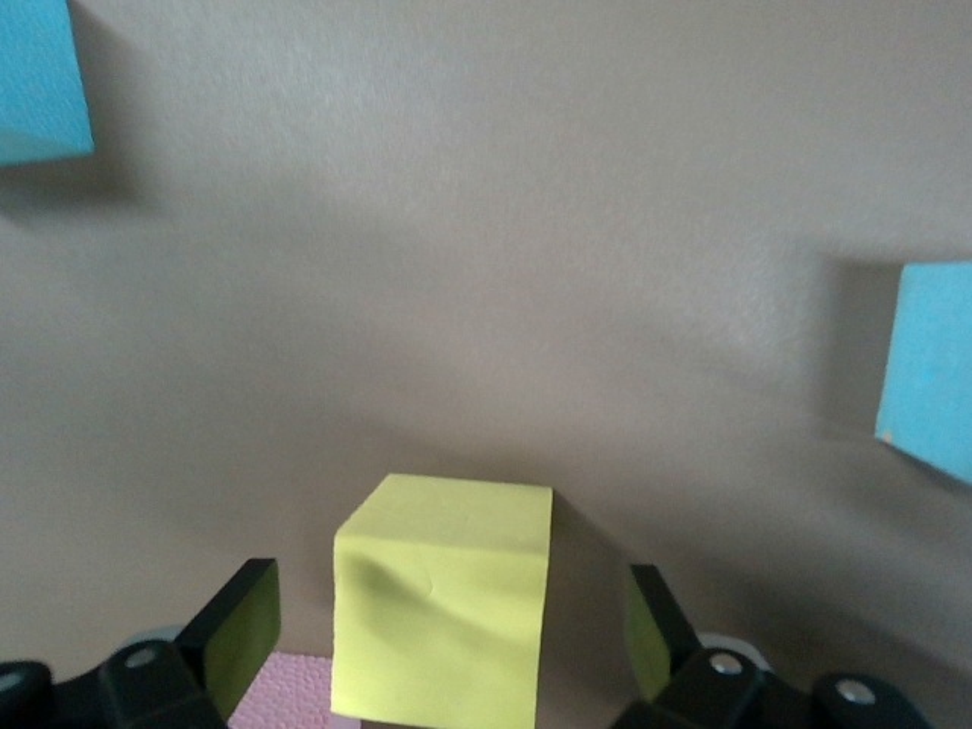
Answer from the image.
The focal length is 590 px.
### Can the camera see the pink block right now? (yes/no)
yes

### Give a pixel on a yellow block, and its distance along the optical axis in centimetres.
<439, 600>, 17.1 centimetres

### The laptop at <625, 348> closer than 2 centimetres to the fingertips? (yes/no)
I can't tell, because I don't see any laptop.

